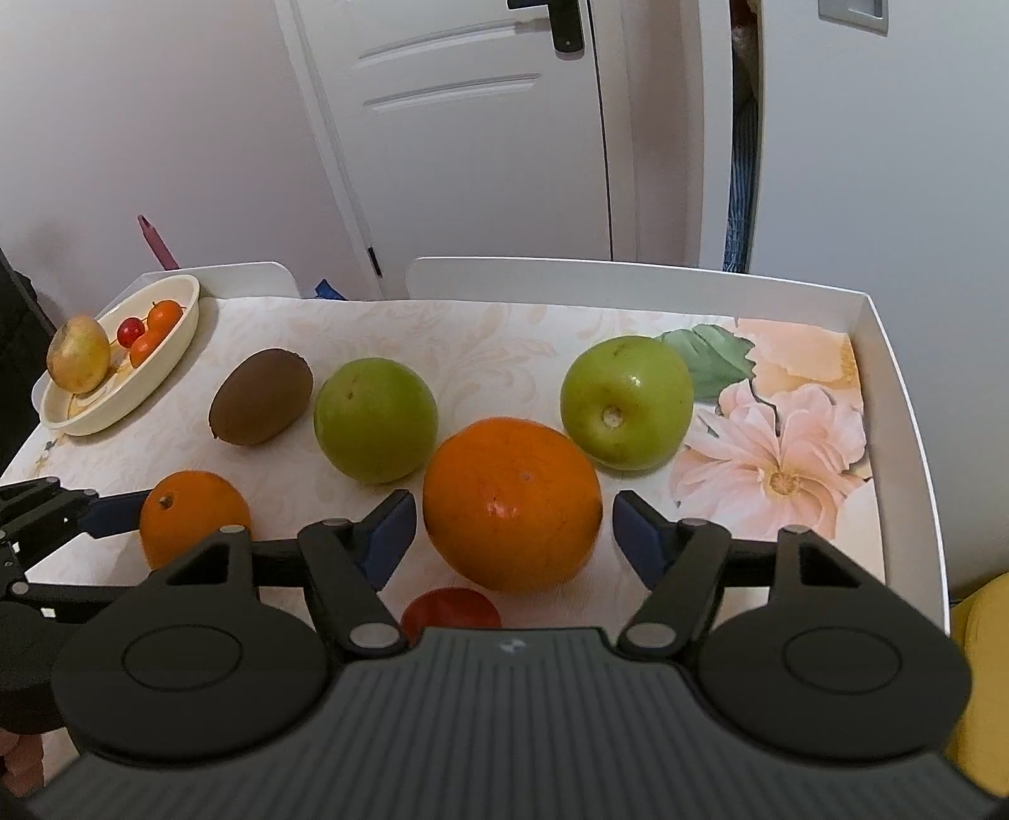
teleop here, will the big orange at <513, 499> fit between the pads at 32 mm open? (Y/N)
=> N
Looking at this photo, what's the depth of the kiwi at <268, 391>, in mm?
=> Roughly 224 mm.
